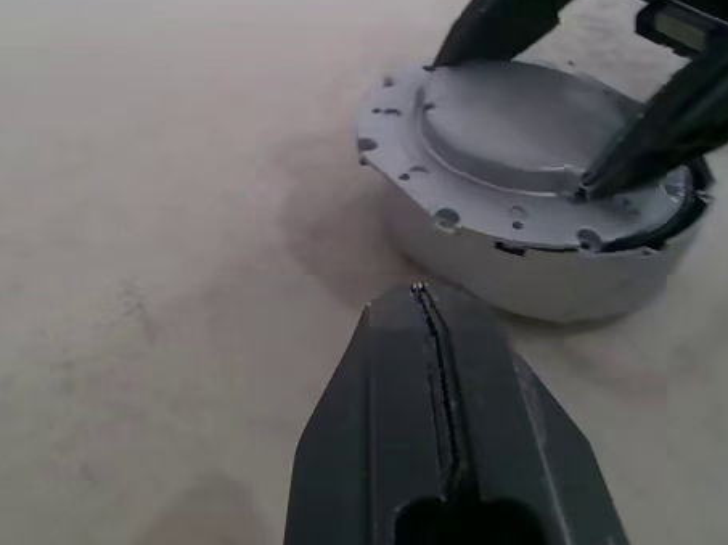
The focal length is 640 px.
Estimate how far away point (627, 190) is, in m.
0.166
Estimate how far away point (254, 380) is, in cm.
14.9
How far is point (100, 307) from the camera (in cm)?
16.3
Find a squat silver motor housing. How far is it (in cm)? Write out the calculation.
Position in the image: (481, 148)
Opposite edges: (364, 103), (679, 260)
Size in the image = √((679 - 364)² + (260 - 103)²) = 352 px
Real size ≈ 10.0 cm
Depth = focal length × real size / size in the image = 640 × 10.0 / 352 = 18.2 cm
